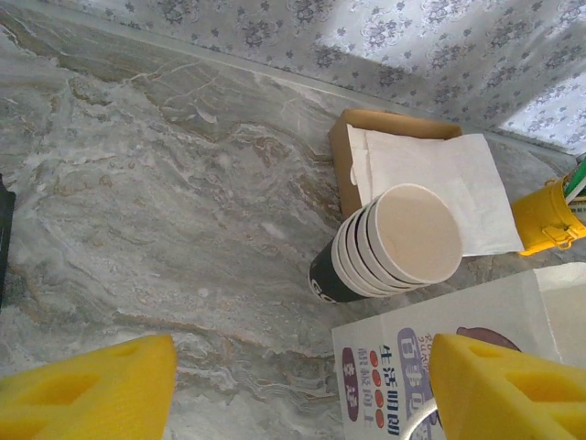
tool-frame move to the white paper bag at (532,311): 4.9 inches to the right / 2.2 inches down / 3.3 inches forward
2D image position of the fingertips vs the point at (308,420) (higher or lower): higher
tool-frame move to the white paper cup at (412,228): 4.1 inches to the right / 3.2 inches down / 9.3 inches forward
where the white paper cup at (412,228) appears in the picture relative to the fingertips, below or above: above
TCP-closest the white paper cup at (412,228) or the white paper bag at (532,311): white paper bag
